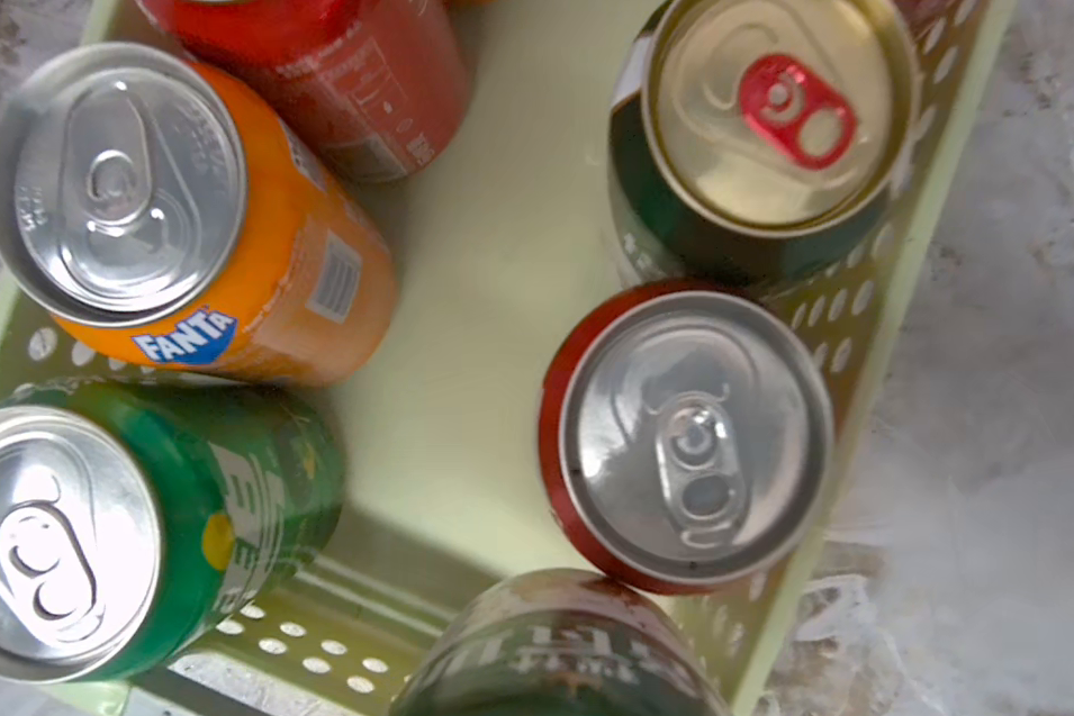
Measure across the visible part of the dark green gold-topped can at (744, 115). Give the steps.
True size ≈ 6.0 cm
Edge pixels: (612, 110), (916, 122)
Size in the image = sqrt((916 - 612)^2 + (122 - 110)^2) = 304 px
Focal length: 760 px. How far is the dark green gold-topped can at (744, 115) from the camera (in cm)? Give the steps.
Distance = focal length * true size / size in the image = 760 * 6.0 / 304 = 15.0 cm
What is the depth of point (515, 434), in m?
0.27
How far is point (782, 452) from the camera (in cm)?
15.1
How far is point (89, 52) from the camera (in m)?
0.15
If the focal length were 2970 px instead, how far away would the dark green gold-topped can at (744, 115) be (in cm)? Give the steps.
Distance = focal length * true size / size in the image = 2970 * 6.0 / 304 = 58.6 cm
